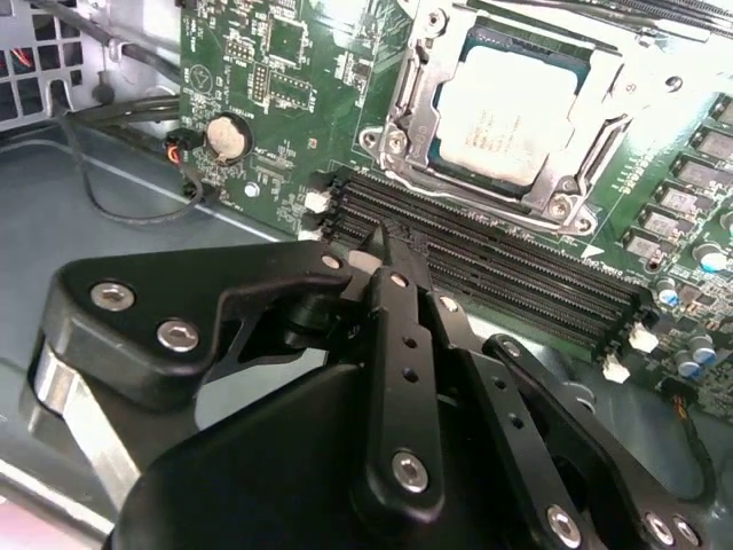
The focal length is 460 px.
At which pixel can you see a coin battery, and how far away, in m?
(228, 138), 0.211 m

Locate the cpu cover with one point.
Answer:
(419, 81)

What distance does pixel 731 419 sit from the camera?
8.00 inches

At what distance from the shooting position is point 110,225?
21.2cm

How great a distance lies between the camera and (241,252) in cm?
9.6

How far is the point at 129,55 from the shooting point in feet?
0.750

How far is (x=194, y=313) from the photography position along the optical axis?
0.245 ft

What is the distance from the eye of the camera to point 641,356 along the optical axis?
0.607 ft

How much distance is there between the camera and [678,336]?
191 millimetres

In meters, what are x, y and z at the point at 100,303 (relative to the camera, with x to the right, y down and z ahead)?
(-0.039, 0.005, 0.067)

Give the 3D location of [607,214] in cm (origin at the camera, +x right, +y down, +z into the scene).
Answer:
(9.5, -2.3, 17.6)

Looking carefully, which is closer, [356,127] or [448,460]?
[448,460]

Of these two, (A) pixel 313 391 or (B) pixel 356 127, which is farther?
(B) pixel 356 127

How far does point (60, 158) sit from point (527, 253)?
24.4cm

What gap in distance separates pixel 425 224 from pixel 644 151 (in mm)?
87

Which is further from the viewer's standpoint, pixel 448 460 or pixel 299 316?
pixel 299 316

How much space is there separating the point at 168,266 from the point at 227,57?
0.151m

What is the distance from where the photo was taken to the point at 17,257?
0.602 ft

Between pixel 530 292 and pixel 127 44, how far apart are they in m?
0.231
